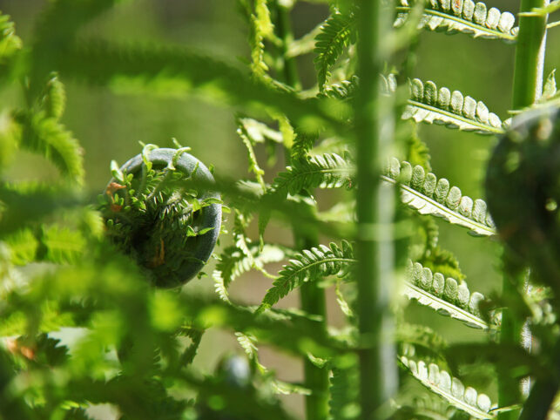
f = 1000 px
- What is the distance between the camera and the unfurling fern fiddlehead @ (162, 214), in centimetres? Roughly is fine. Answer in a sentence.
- The depth of the unfurling fern fiddlehead @ (162, 214) is 28cm.
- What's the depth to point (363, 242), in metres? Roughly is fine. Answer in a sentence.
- The range from the camera to point (363, 242) is 0.20m.
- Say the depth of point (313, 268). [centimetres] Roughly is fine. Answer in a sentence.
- In this image, the depth of point (313, 268) is roughly 31cm.
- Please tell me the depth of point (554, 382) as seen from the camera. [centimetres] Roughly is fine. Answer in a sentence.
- Point (554, 382) lies at roughly 20cm from the camera.
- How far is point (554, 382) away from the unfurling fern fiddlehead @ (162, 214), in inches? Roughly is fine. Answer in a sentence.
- The segment joining point (554, 382) and the unfurling fern fiddlehead @ (162, 214) has a length of 5in.
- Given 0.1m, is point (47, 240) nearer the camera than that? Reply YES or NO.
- NO
